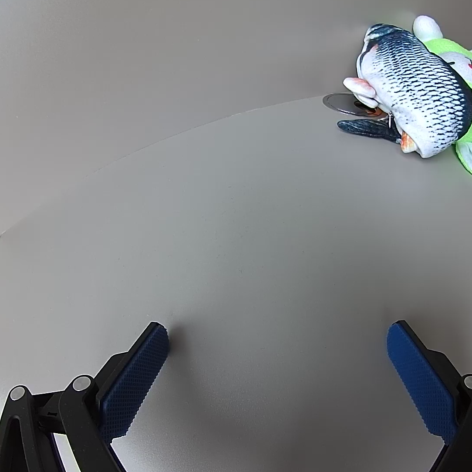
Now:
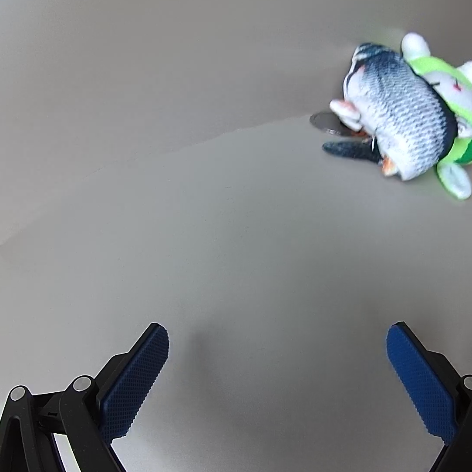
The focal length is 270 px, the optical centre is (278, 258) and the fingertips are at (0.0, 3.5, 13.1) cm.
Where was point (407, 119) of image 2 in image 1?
[424, 95]
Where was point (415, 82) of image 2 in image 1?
[430, 59]
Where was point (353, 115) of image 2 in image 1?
[368, 92]
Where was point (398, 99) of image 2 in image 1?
[413, 75]
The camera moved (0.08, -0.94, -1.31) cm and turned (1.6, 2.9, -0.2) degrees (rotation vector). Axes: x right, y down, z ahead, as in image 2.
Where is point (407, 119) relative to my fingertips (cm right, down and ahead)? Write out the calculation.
Same point in image 1: (424, 95)
Lens distortion: too large to triangulate
Depth by eye ~ 19.2 cm
Right of the camera ~ 11.2 cm
Down from the camera ~ -12.0 cm
Offset = (right, down, depth) - fingertips = (11.2, -12.0, 19.2) - (0.0, 3.5, 13.1) = (11.2, -15.5, 6.1) cm
Would closing now pinch that exact spot? no
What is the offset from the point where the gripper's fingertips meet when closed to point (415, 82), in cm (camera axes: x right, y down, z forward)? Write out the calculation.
Same point in image 1: (430, 59)
Lens distortion: too large to triangulate
Depth by eye ~ 18.7 cm
Right of the camera ~ 12.7 cm
Down from the camera ~ -16.4 cm
Offset = (right, down, depth) - fingertips = (12.7, -16.4, 18.7) - (0.0, 3.5, 13.1) = (12.7, -19.9, 5.6) cm
Would closing now pinch that exact spot? no
